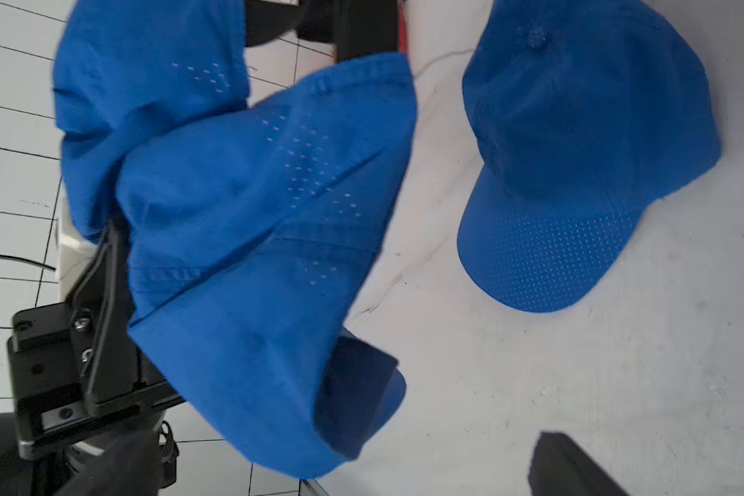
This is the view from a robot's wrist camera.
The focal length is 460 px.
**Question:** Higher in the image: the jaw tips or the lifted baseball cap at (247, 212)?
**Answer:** the lifted baseball cap at (247, 212)

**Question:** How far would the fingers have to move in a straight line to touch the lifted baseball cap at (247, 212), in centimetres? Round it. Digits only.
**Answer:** 8

